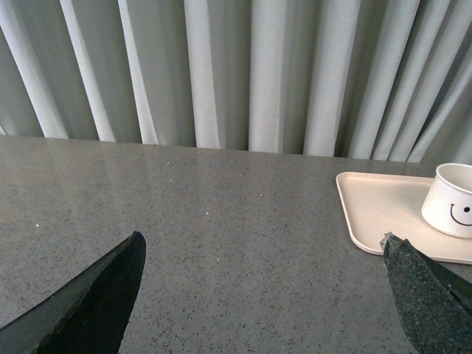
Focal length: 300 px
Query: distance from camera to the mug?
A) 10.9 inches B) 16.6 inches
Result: B)
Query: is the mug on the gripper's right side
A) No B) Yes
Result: B)
